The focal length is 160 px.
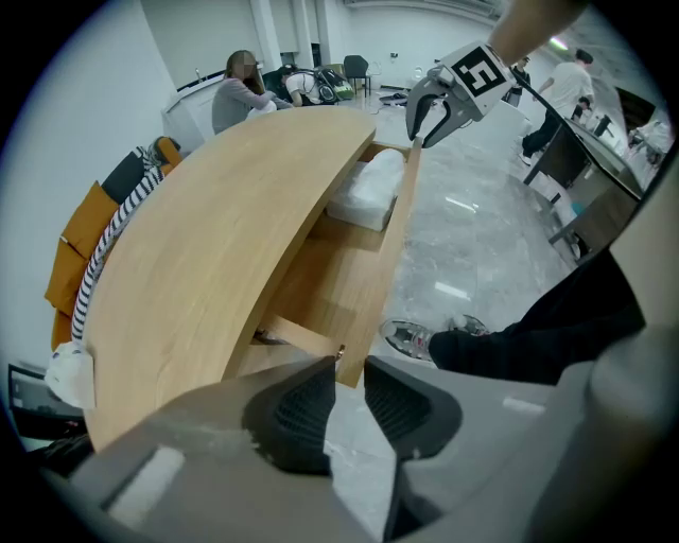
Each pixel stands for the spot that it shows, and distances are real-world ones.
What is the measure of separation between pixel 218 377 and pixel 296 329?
0.07 meters

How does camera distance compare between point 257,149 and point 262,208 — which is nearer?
point 262,208

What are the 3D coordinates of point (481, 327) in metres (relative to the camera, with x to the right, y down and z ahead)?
(0.443, 0.163, 0.411)

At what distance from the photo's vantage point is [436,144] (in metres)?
1.02

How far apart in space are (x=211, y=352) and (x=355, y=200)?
0.620ft

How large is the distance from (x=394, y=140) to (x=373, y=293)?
1.51 m

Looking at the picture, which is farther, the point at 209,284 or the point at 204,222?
the point at 204,222

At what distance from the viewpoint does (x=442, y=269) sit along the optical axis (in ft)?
1.85

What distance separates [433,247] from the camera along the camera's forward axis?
605 mm

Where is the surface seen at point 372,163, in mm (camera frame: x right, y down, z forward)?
(37, -145, 179)

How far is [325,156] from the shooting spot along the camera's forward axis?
16.3 cm

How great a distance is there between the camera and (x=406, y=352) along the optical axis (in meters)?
0.42

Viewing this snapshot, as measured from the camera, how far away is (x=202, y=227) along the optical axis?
13.1 cm

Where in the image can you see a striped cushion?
[93, 270]

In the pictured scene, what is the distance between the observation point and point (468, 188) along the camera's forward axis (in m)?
0.77

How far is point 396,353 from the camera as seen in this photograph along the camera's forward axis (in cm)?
45.8

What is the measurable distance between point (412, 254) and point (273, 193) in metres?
0.57

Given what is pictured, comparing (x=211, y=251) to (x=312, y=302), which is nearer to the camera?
(x=211, y=251)
